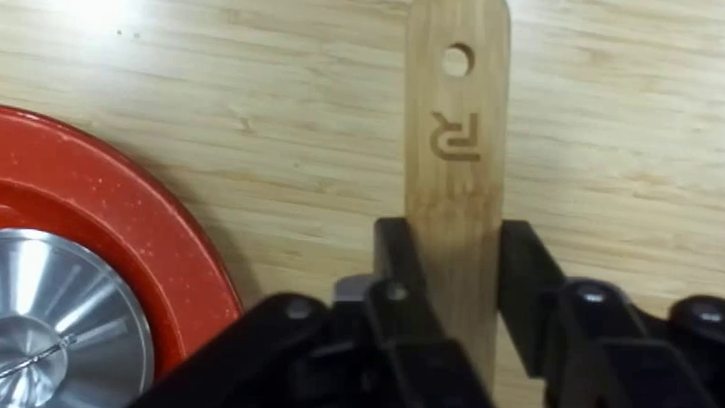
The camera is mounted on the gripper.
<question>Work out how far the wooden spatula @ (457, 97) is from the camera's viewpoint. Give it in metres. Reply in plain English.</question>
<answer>The range from the camera to the wooden spatula @ (457, 97) is 0.16m.</answer>
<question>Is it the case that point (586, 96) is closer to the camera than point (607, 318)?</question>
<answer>No.</answer>
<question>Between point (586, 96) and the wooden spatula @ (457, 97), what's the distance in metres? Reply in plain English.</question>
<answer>Going straight from point (586, 96) to the wooden spatula @ (457, 97) covers 0.17m.</answer>
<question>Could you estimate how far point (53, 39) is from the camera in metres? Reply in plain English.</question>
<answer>Relative to the camera, point (53, 39) sits at a depth of 0.30m.</answer>
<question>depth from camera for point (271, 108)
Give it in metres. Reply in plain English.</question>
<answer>From the lens, point (271, 108) is about 0.30m away.</answer>
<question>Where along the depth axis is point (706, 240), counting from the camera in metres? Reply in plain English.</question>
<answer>From the lens, point (706, 240) is about 0.32m away.</answer>
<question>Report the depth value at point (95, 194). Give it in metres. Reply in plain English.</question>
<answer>From the viewpoint of this photo, point (95, 194) is 0.29m away.</answer>
